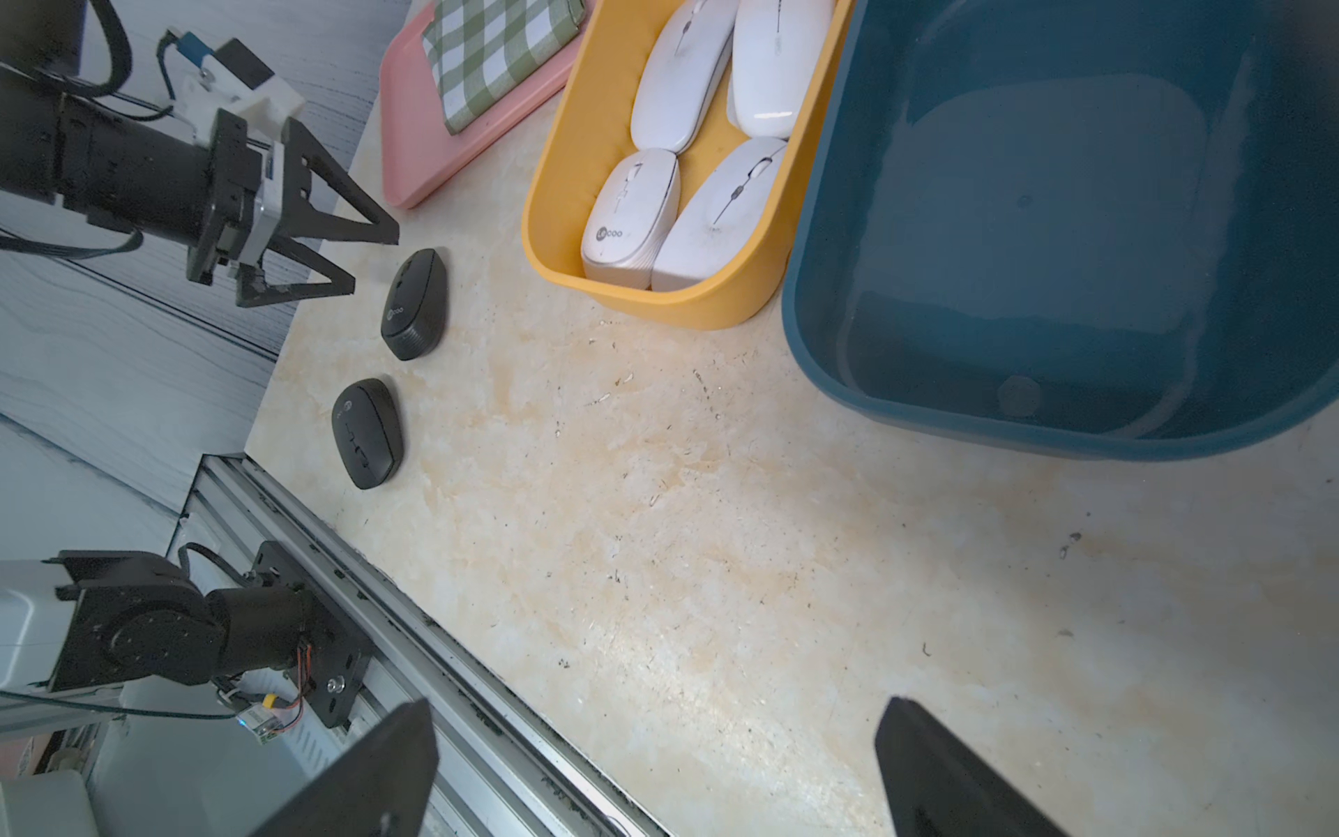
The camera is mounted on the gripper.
For it to be horizontally centred in the picture, the black mouse located at (415, 300) would have to travel to the right.
direction to move the black mouse located at (415, 300) to reach the white mouse located at (690, 54), left or right: right
Sliding the white mouse located at (690, 54) over to the black mouse located at (415, 300) would move it in the image in this vertical direction: down.
